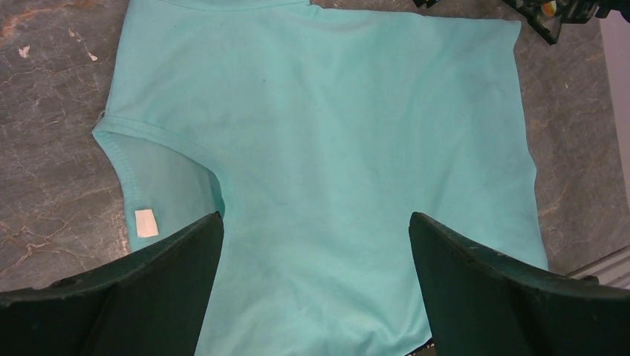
Depth reading at the point at [463, 30]? Answer in a sentence. The depth of the point at [463, 30] is 47.7 cm.
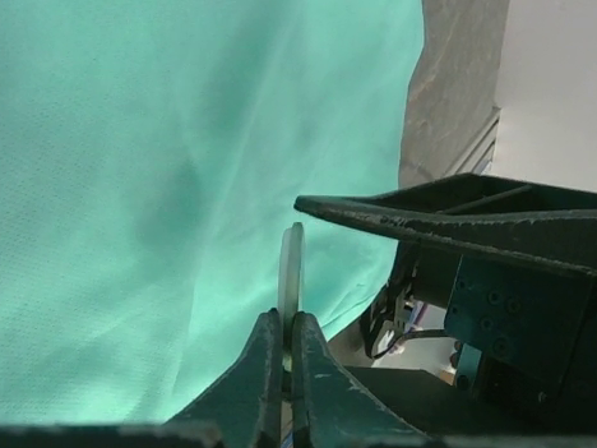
Depth reading at the point at [538, 323]? Answer in a sentence. The depth of the point at [538, 323] is 17.6 cm.
